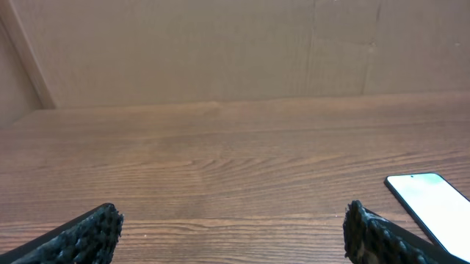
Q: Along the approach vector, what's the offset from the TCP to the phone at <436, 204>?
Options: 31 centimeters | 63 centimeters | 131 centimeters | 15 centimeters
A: 15 centimeters
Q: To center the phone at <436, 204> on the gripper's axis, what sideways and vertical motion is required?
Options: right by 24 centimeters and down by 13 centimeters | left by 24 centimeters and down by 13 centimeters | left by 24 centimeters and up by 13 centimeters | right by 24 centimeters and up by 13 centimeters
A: right by 24 centimeters and down by 13 centimeters
